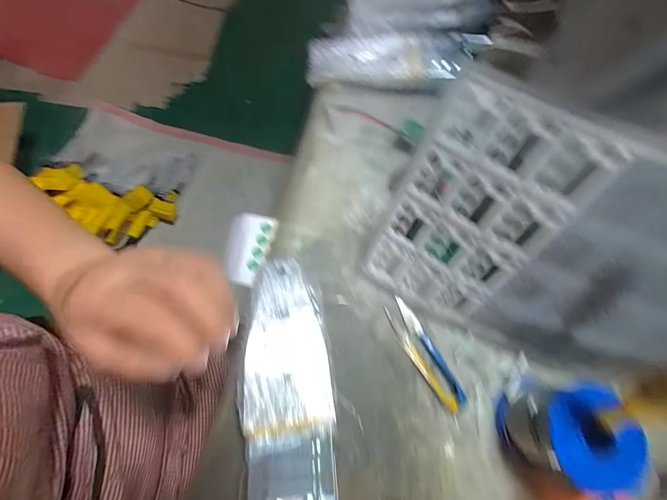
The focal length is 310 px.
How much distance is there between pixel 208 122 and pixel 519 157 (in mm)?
1414

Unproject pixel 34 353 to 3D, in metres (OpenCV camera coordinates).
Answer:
(-0.218, 0.075, 0.223)

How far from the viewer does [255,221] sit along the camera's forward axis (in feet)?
1.008

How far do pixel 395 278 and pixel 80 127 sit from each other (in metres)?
1.477

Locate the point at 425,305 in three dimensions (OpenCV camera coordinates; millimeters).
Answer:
(82, 49, 271)

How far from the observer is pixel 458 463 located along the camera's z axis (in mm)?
246

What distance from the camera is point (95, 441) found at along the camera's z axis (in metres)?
0.295

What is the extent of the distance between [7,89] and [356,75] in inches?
63.62

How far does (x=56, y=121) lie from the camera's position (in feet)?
3.897

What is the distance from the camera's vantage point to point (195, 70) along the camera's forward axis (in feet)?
4.205

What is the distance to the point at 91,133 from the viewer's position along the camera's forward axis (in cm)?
118.5

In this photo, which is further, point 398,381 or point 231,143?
point 231,143

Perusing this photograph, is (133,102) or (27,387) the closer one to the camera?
(27,387)

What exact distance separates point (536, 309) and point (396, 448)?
15.3 centimetres

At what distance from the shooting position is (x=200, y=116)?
1.339m

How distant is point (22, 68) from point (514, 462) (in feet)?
6.301

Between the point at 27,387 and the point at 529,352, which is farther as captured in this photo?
the point at 529,352

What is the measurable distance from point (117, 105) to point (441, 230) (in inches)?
58.09

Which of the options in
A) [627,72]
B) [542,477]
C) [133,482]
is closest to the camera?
[627,72]

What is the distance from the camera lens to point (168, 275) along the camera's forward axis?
0.167 m

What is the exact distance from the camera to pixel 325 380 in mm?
236

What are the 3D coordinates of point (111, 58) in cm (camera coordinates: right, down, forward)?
(-87.7, -75.5, 121.0)

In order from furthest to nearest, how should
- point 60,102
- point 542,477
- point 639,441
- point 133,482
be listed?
point 60,102
point 133,482
point 542,477
point 639,441
